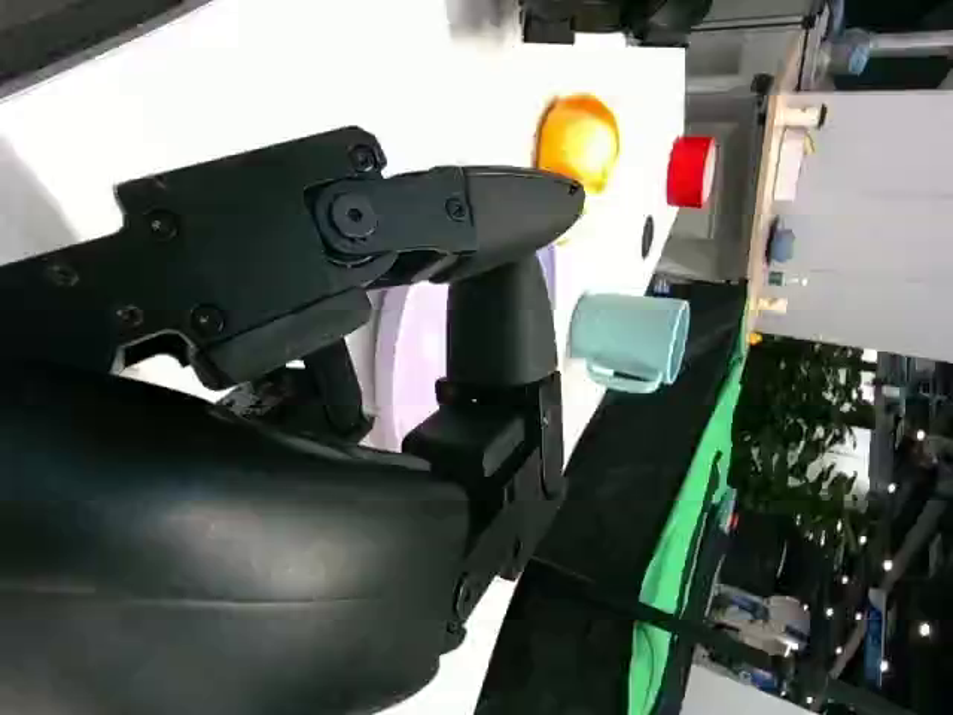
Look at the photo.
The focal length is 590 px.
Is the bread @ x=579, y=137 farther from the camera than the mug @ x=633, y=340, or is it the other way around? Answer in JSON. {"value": "mug"}
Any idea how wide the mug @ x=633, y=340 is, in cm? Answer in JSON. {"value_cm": 10.9}
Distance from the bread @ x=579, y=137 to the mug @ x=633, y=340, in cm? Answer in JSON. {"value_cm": 19.6}
